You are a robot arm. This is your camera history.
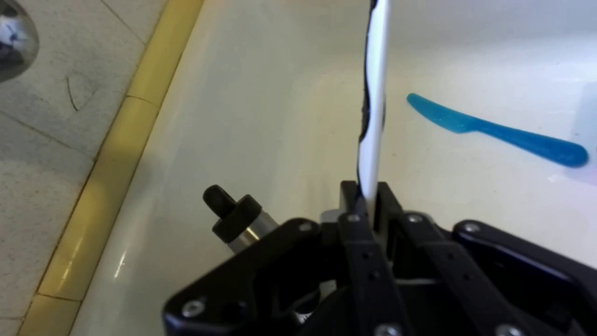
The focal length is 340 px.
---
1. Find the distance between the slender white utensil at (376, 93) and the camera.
About 5.6 inches from the camera.
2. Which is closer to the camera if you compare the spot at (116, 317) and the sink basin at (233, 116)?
The spot at (116, 317) is in front.
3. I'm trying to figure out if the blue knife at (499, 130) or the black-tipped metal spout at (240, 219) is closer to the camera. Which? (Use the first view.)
It's the black-tipped metal spout.
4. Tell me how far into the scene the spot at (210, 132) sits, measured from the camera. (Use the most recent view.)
Close to 12.2 inches.
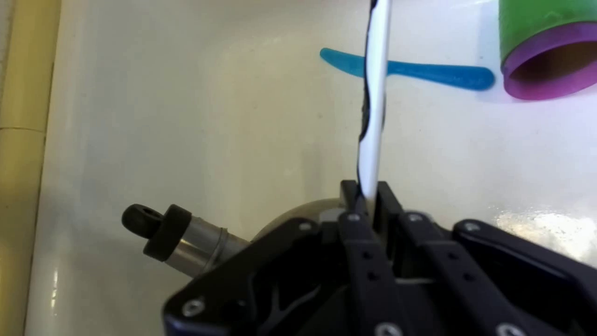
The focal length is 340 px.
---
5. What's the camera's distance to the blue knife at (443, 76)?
Somewhere near 13.3 inches.
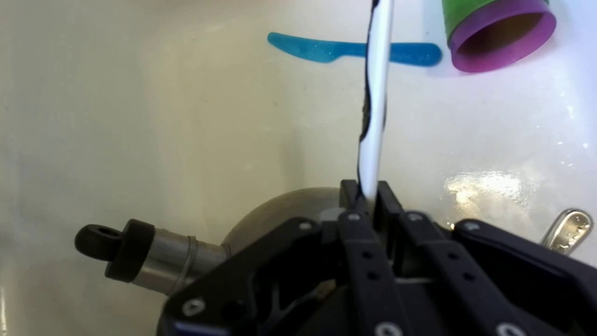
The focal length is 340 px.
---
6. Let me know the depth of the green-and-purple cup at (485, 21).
That's 10.3 inches.
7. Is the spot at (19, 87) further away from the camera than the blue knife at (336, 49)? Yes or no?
no
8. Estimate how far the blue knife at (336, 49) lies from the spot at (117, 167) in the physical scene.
It comes to 9.3 inches.
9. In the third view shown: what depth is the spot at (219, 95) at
The spot at (219, 95) sits about 14.4 inches away.
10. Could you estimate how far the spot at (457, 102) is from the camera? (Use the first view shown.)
Maybe 14.6 inches.
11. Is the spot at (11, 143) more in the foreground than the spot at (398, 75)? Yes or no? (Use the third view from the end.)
yes
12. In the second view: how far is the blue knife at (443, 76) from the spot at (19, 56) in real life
I'd say 14.0 inches.
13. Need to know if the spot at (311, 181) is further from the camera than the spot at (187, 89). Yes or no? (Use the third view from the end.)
yes
